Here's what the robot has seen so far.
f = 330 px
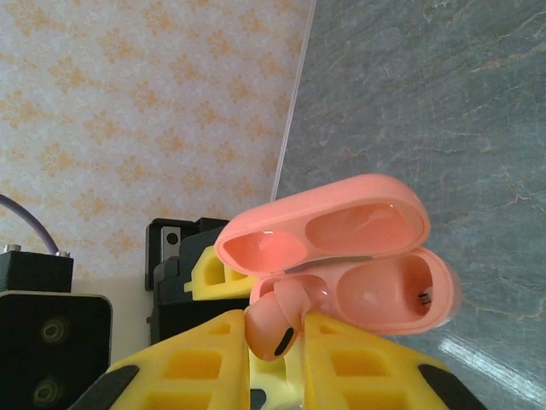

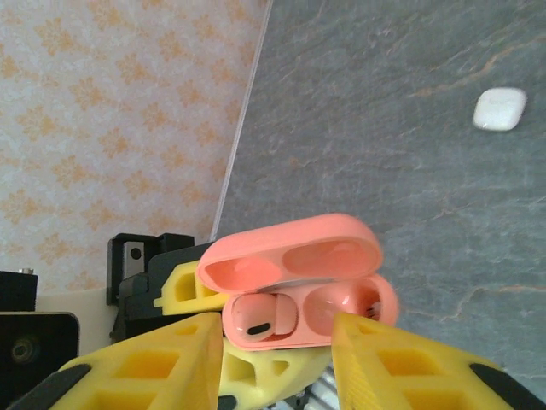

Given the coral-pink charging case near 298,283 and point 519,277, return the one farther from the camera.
That would be point 519,277.

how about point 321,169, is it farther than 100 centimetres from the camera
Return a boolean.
false

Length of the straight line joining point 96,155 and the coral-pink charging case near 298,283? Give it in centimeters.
Looks like 62.5 centimetres.

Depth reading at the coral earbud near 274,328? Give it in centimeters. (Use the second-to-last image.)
I'd say 8.6 centimetres.

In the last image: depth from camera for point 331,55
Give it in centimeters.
About 56.6 centimetres.

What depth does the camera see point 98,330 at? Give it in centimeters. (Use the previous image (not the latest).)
Maybe 12.0 centimetres.

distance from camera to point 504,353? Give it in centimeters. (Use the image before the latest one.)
35.3 centimetres.

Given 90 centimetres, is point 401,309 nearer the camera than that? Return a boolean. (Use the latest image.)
true

